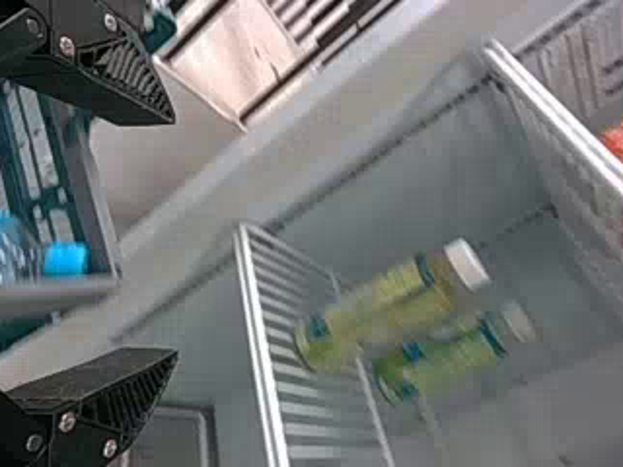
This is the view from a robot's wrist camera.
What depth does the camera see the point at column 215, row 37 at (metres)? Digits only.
1.548

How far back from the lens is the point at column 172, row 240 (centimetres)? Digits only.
45.1

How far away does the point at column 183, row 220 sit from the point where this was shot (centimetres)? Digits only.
43.3

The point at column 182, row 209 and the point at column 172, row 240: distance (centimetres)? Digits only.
4.4

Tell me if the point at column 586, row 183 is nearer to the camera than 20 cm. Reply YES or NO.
NO.

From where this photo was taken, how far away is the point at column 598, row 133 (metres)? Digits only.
0.477

